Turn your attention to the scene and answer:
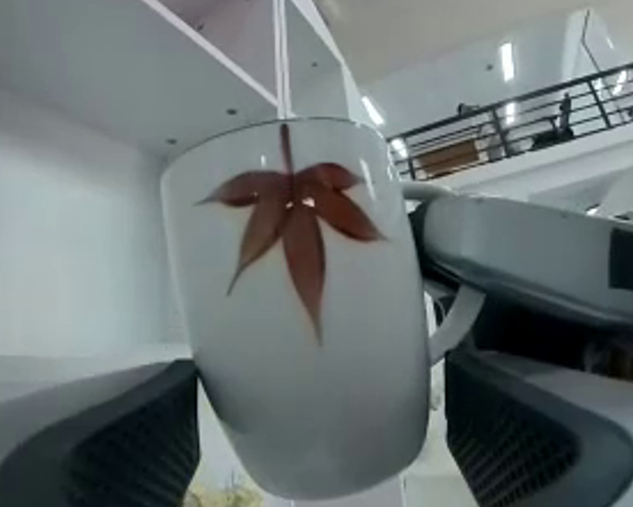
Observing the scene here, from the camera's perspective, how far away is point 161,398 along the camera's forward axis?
7.2 centimetres

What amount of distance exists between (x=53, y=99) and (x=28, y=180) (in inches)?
4.41

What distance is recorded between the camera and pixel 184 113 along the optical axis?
438mm

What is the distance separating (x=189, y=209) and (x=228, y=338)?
0.03 m

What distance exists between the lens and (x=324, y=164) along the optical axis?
74 mm

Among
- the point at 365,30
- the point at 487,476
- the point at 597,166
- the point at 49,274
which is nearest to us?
the point at 487,476

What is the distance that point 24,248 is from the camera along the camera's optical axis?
0.34m

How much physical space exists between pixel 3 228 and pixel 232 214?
1.386ft

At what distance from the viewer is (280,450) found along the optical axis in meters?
0.08

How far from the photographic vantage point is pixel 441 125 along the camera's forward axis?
4.73 m

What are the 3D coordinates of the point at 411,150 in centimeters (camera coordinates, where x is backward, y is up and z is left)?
(-496.6, 154.5, -145.5)

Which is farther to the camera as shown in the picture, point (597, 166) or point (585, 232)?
point (597, 166)

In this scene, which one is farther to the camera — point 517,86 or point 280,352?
point 517,86

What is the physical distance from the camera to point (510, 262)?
0.293 feet

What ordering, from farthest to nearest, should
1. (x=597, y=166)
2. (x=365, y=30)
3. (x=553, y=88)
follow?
(x=365, y=30), (x=553, y=88), (x=597, y=166)

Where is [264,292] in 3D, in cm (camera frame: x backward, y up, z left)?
(-7.5, -0.9, 1.1)

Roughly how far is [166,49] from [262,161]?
35.2 cm

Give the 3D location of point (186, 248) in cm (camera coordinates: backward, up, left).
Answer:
(-8.2, 0.1, 3.2)

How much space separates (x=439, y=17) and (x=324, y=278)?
655.4cm

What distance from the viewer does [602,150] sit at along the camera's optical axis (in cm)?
345.8

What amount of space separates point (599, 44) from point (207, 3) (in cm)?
688.0

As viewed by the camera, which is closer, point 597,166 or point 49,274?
point 49,274

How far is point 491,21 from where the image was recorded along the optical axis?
4645 millimetres
